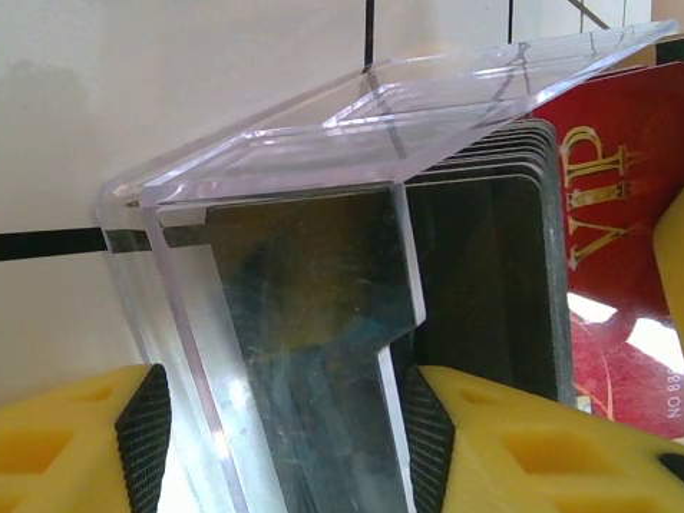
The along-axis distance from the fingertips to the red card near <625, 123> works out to 0.03 m.
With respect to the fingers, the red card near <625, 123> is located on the right.
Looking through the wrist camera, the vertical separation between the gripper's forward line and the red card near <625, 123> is 0.04 m up.
